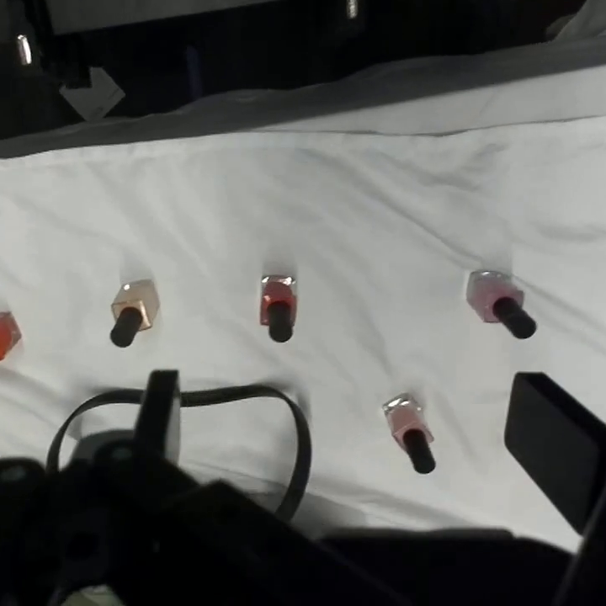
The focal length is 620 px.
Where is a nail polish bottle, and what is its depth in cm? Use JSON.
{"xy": [494, 297], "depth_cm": 46.3}
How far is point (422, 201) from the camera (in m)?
0.471
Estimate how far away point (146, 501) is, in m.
0.100
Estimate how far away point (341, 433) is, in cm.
55.4
